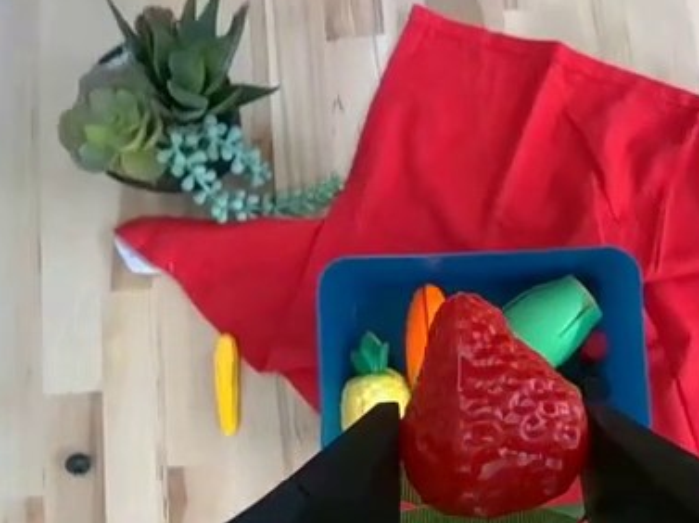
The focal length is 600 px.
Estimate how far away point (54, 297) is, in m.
0.425
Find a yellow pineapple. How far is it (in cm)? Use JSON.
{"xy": [364, 386], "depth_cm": 36.3}
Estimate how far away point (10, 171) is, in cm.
43.9
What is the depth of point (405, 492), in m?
0.097
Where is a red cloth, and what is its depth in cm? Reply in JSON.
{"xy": [533, 149], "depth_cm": 41.9}
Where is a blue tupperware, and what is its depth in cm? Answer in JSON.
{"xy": [368, 286], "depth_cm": 40.0}
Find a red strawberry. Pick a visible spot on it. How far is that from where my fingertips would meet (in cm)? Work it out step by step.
Where the fingertips would meet: at (498, 428), depth ≈ 10.9 cm
Red strawberry: at (495, 425), depth ≈ 8.9 cm
Ahead = object depth − fingertip depth = 8.9 − 10.9 = -2.0 cm
Right of the fingertips ≈ -0.2 cm
Down from the fingertips ≈ -0.4 cm
Distance = √(ahead² + right² + down²) = √((-2.0)² + (-0.2)² + (-0.4)²) = 2.0 cm
